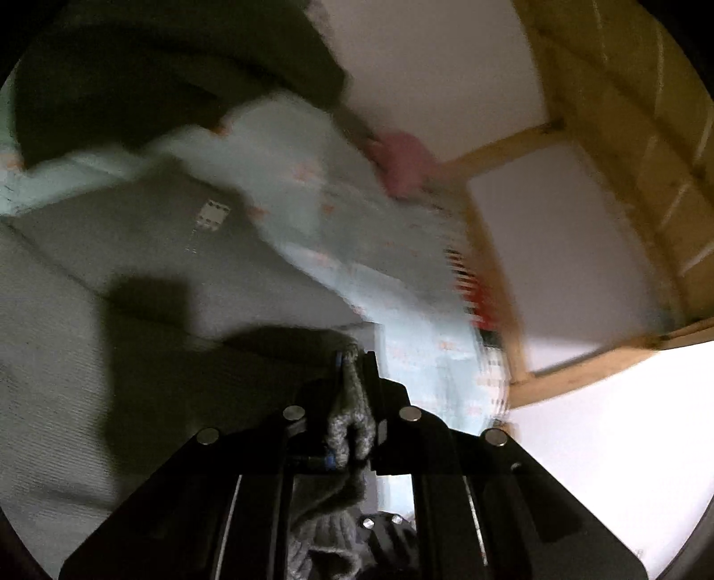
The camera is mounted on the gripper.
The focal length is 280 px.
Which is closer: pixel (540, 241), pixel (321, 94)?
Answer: pixel (321, 94)
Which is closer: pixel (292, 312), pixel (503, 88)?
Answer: pixel (292, 312)
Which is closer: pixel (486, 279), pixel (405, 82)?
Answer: pixel (405, 82)
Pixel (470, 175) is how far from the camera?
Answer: around 117.8cm
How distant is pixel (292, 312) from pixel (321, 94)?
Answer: around 37.1cm
